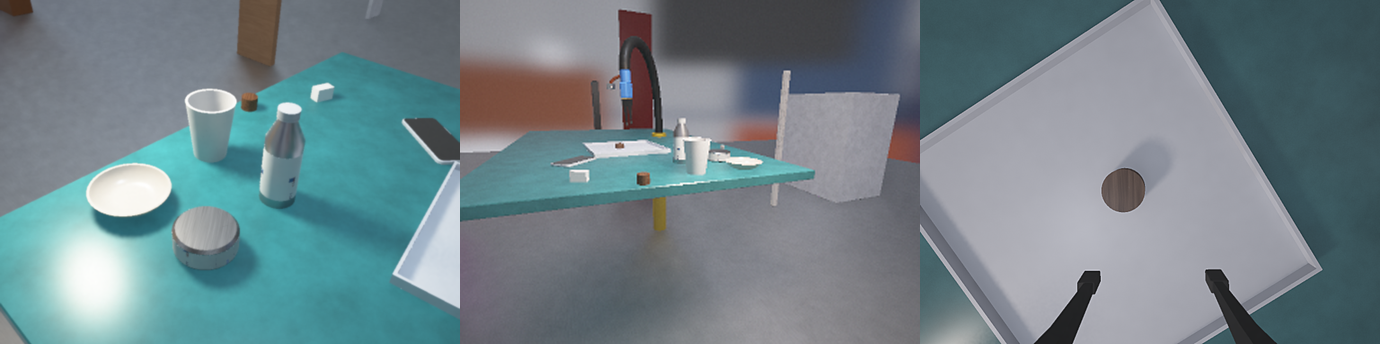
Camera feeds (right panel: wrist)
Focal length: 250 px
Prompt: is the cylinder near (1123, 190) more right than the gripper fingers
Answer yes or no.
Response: no

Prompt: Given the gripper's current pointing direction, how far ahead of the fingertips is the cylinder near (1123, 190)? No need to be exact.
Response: That'd be 8 cm.

